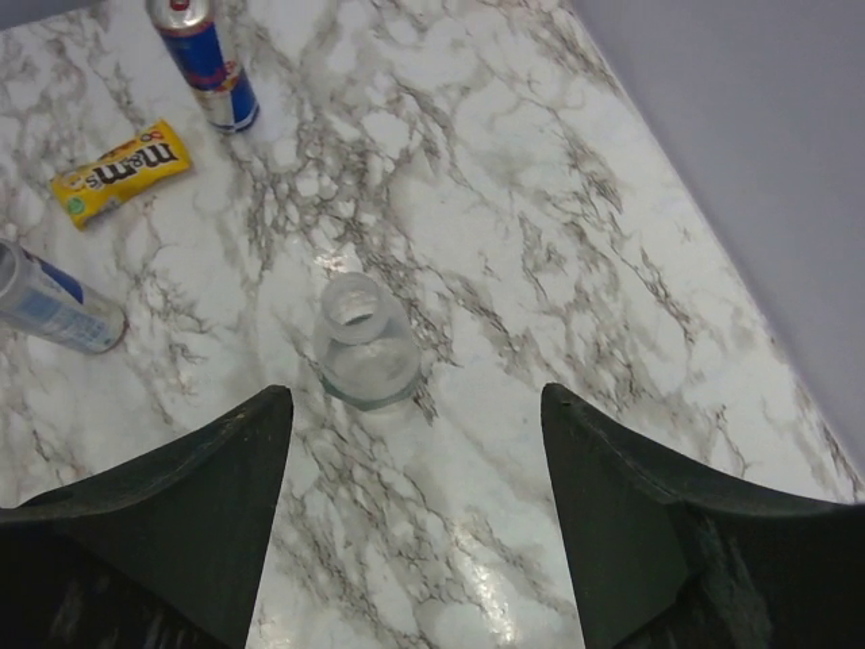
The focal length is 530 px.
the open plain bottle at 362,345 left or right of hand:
Left.
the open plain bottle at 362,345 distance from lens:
274 mm.
